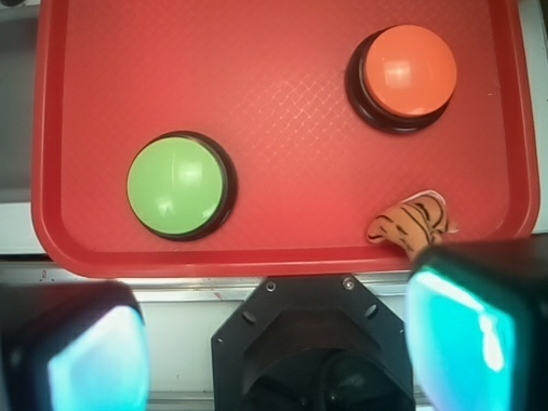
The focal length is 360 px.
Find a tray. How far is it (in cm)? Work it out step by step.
Location: (266, 51)
Opposite edges: (35, 103), (527, 88)
Size in pixels = sqrt((527 - 35)^2 + (103 - 88)^2) = 492 px
True size ≈ 40.3 cm
Depth = focal length * true size / size in pixels = 360 * 40.3 / 492 = 29.5 cm
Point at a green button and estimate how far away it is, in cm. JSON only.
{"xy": [175, 186], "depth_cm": 25.4}
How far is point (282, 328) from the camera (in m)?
0.243
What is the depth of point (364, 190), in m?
0.289
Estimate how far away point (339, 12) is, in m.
0.301
